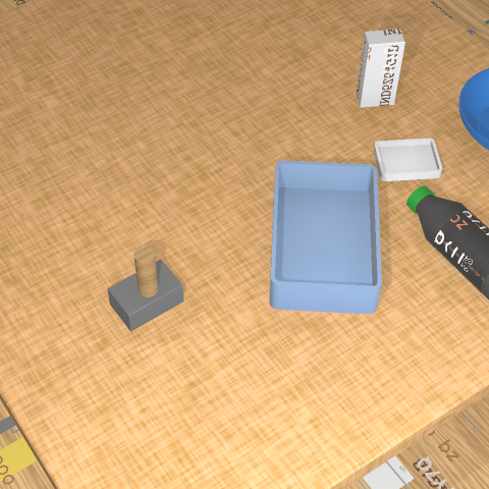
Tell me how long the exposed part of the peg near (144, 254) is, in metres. 0.06
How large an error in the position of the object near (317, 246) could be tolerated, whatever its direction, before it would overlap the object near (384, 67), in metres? 0.14
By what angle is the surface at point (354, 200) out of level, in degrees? 0
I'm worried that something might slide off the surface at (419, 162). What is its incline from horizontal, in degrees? 0
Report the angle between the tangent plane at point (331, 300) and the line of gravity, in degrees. 0
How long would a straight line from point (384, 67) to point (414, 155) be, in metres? 0.11
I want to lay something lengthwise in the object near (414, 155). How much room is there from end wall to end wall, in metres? 0.07
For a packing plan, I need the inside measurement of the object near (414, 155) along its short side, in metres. 0.05
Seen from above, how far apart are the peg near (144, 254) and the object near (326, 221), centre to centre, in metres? 0.20
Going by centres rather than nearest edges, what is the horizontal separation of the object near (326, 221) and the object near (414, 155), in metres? 0.17
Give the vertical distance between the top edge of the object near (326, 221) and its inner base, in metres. 0.04
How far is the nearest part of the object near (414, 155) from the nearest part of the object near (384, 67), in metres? 0.07
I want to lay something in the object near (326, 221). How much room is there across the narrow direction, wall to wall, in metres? 0.10
